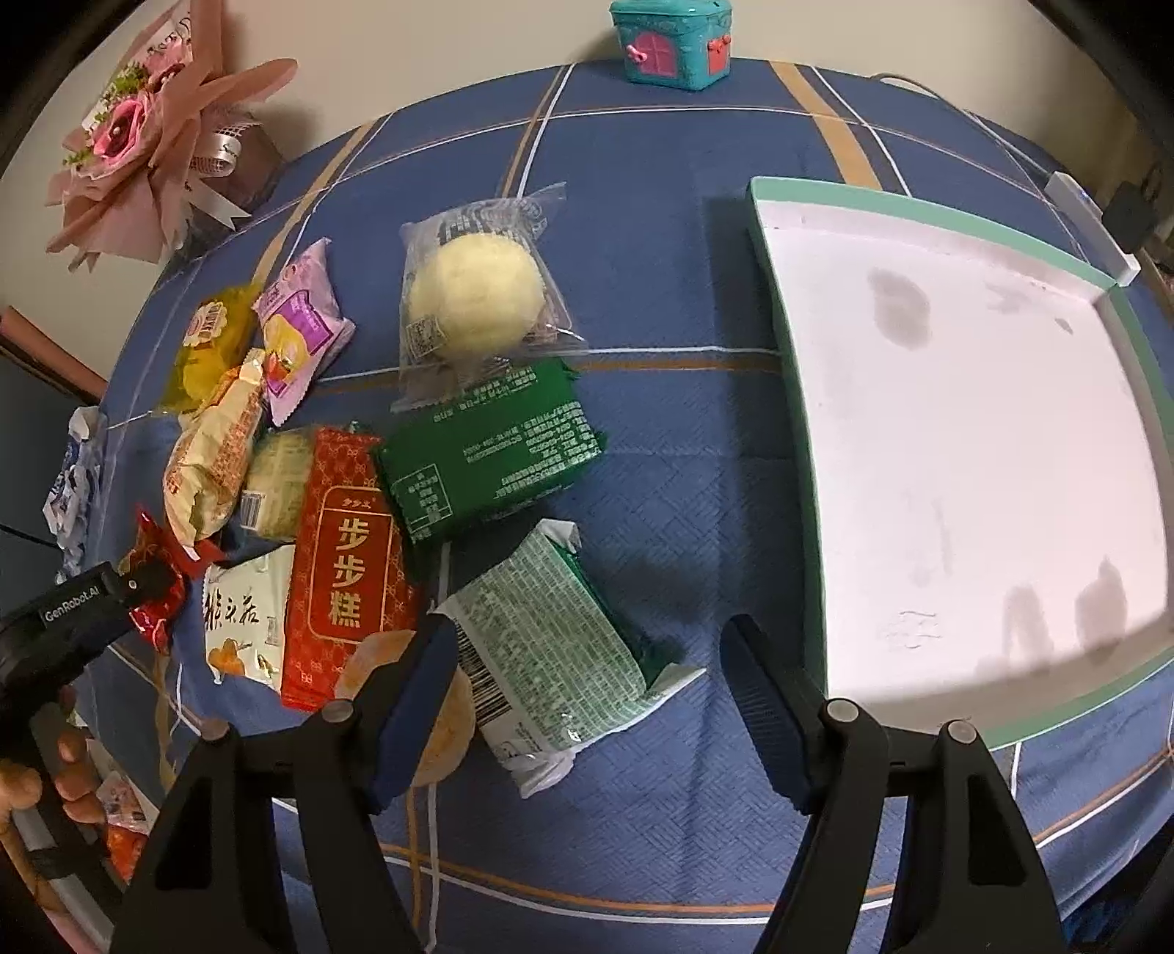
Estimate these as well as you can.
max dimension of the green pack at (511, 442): 0.070 meters
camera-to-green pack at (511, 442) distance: 0.141 meters
